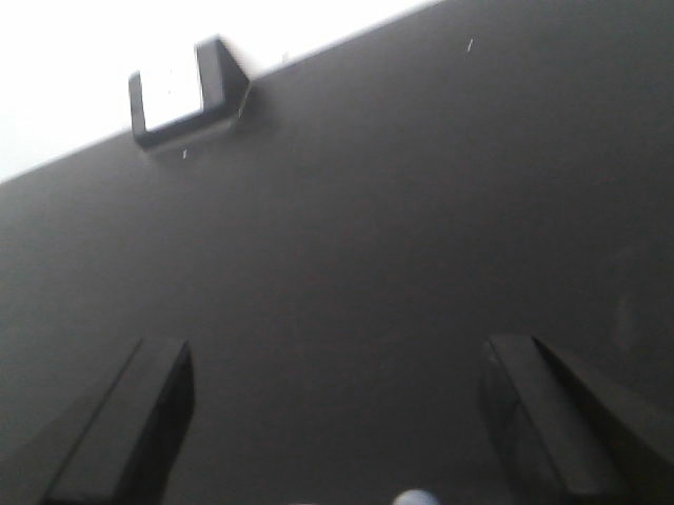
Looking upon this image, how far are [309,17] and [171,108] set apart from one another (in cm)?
19.6

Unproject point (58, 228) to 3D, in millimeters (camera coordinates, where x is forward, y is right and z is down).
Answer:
(635, -339, -8)

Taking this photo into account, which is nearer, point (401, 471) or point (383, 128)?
point (401, 471)

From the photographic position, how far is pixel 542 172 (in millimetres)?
343

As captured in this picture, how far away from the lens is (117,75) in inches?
26.69

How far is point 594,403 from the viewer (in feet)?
0.279

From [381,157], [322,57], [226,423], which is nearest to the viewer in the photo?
[226,423]

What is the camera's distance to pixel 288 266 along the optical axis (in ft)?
1.301

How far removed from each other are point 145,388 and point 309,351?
0.245 meters

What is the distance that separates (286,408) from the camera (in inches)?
12.24

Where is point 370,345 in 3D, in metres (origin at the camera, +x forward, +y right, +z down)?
(0.314, 0.020, 0.067)

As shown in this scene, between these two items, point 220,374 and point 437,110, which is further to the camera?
point 437,110

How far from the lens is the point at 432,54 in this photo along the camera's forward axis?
1.669 ft

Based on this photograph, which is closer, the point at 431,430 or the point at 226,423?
the point at 431,430

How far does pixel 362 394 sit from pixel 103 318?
279 millimetres

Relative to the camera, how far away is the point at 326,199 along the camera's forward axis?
431 millimetres

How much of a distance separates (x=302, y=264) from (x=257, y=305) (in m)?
0.045

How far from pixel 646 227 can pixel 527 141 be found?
0.110 metres

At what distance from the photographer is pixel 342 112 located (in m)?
0.513

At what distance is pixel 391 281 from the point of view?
1.116 feet

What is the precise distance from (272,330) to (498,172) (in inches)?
7.56

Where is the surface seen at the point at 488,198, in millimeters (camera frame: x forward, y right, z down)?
(350, 101, -25)

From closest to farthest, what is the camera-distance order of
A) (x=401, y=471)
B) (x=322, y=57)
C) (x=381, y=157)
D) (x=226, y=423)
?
(x=401, y=471), (x=226, y=423), (x=381, y=157), (x=322, y=57)
